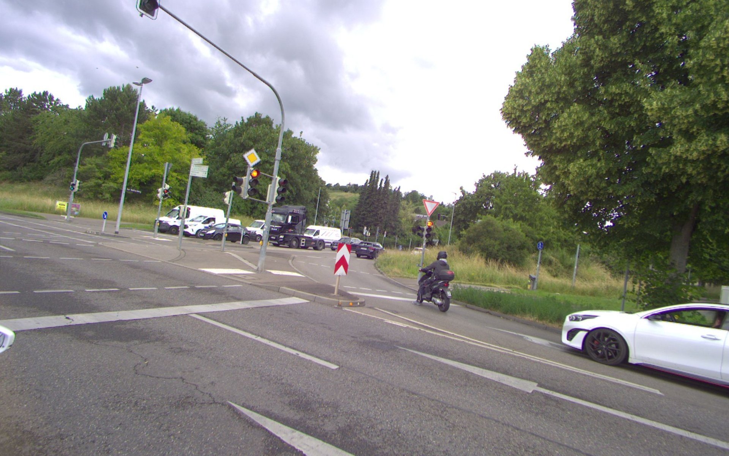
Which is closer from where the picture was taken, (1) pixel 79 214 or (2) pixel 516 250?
(2) pixel 516 250

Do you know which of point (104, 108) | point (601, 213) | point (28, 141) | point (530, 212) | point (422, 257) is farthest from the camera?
point (28, 141)

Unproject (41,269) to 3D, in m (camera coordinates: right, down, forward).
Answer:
(-6.81, 0.62, 7.86)

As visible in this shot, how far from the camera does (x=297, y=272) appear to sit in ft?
46.3

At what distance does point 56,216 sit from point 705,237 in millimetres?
40766

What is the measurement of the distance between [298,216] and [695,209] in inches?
1107

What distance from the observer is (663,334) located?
20.9 feet

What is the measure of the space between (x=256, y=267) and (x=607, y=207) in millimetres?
11497

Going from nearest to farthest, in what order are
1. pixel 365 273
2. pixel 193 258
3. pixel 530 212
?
1. pixel 193 258
2. pixel 365 273
3. pixel 530 212

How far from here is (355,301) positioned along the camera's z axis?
28.5 feet

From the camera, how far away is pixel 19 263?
821 centimetres

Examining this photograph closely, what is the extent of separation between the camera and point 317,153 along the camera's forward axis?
62.6m

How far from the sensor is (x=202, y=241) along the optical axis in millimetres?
24187

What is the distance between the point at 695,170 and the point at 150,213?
1896 inches

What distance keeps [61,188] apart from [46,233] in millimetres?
46617

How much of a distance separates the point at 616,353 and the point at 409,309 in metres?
4.57

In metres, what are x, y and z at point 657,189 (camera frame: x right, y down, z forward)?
(7.45, -1.19, 9.57)

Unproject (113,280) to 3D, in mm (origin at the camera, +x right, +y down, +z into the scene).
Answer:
(-5212, 836, 7719)

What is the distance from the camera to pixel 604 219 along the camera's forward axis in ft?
39.0

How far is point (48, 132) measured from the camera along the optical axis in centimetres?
5096

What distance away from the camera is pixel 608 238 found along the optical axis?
11.8 m

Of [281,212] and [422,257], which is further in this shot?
[281,212]

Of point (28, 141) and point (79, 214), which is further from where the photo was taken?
point (28, 141)
